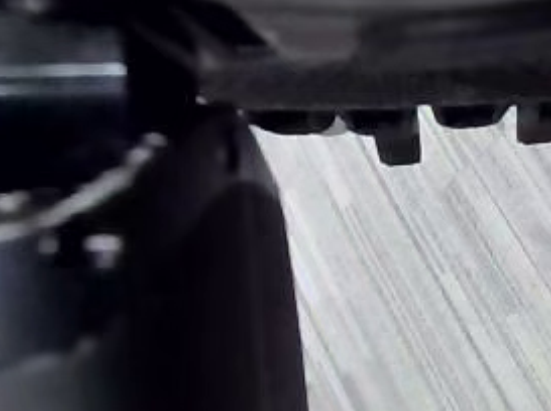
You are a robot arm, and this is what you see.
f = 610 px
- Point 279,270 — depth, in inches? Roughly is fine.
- 3 in
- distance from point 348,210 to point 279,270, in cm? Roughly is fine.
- 96 cm
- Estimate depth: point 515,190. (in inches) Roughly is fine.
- 31 in
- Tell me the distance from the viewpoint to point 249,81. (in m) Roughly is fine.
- 0.07 m
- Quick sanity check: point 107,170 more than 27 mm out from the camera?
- Yes
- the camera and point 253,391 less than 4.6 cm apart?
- No
